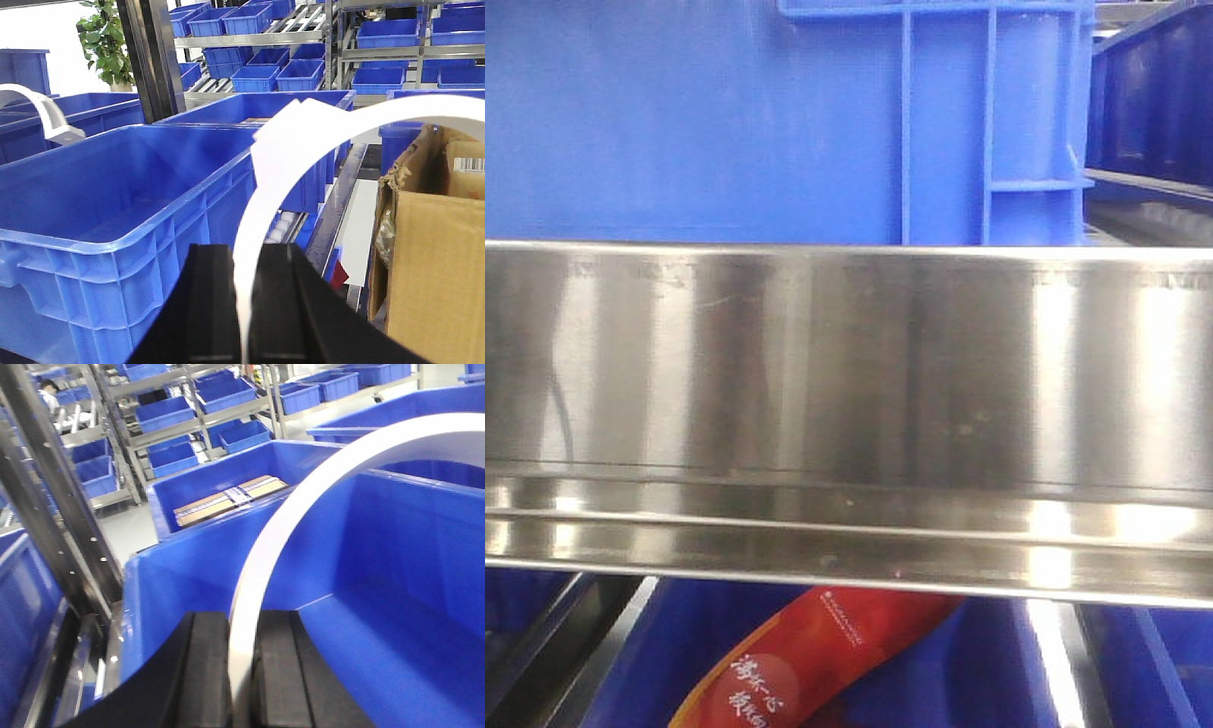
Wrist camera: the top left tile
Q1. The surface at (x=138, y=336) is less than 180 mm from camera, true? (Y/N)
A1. N

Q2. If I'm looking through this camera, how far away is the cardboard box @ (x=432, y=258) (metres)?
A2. About 0.296 m

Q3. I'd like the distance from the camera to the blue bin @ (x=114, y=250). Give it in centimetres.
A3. About 28.0 cm

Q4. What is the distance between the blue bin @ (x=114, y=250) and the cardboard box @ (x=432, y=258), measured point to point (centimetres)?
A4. About 24.3 cm

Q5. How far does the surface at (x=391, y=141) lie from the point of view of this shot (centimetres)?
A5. About 57.0 cm

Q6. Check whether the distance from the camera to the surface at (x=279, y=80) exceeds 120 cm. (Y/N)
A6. Y

